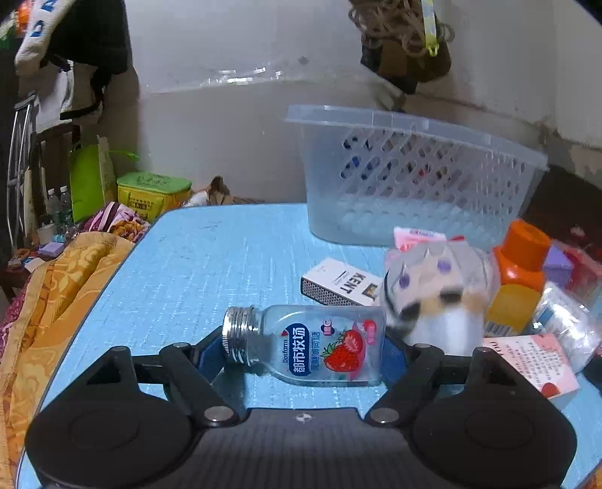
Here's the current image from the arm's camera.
Is point (351, 164) nearer than 13 cm to the camera or not?
Answer: no
Give me the depth of point (183, 360).
Answer: 8.8 cm
i need the depth for the worktop near (225, 255)
Answer: 24.8 cm
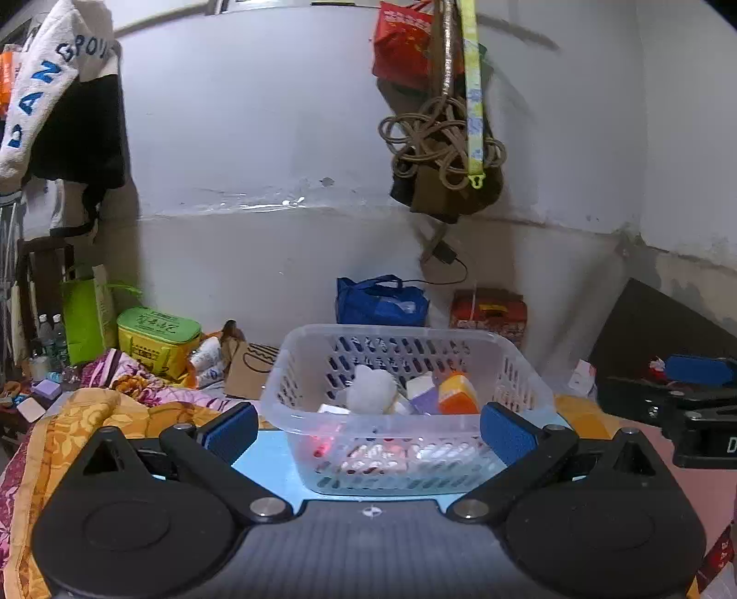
Is the red gift box near (488, 314) nearer than 70 cm to the camera or not?
Answer: no
Give me the depth of point (142, 275).
Answer: 94.8 cm
i need the depth for the blue bag near (383, 304)
Answer: 93.1 cm
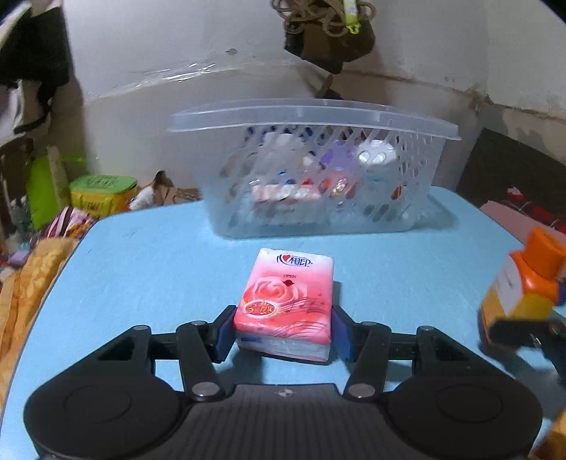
Is point (468, 361) nearer than 10 cm to the camera or not?
Answer: yes
Give me the depth of the blue table near (149, 269).
Answer: 22.4 cm
i need the depth for the pink tissue pack near (288, 304)
Answer: 13.9 cm
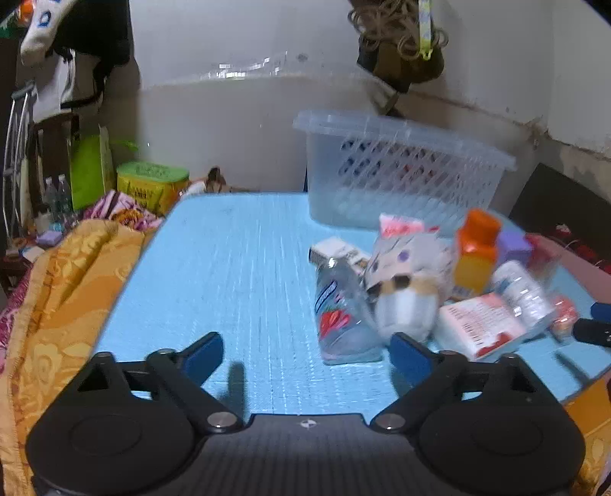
Is the blue bench near (237, 267) nearer than 20 cm to the camera or not?
Answer: no
Give me the depth of the cream plush toy near (407, 290).
Answer: 17.0 cm
i need the depth for point (99, 256)
Answer: 61.4 cm
